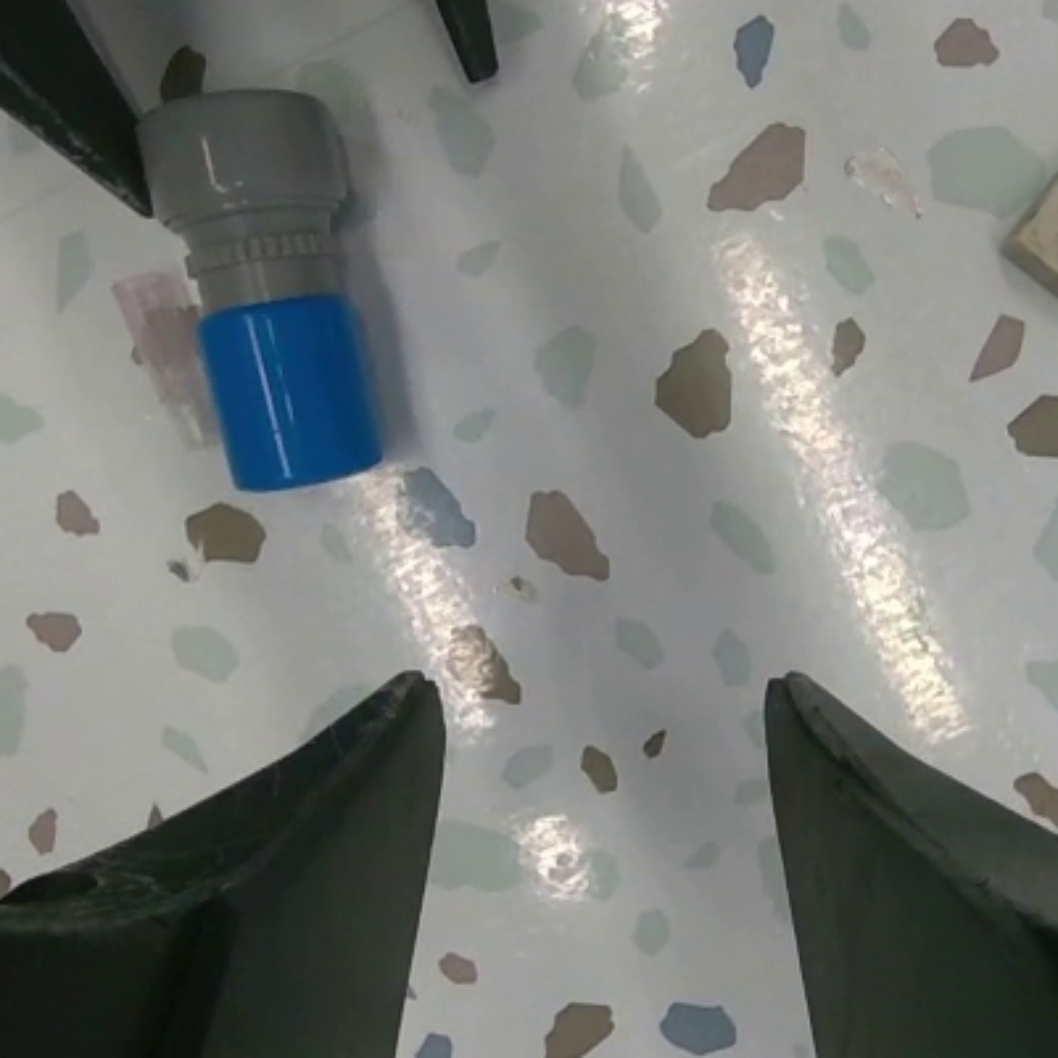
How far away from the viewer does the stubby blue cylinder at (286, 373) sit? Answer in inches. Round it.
7 in

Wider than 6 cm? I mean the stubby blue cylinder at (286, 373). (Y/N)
N

